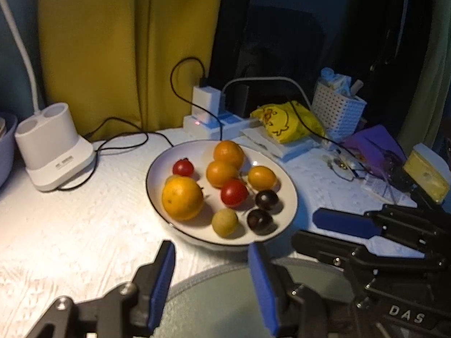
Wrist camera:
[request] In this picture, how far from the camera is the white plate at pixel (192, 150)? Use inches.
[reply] 11.8
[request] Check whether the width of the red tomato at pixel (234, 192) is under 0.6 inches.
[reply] No
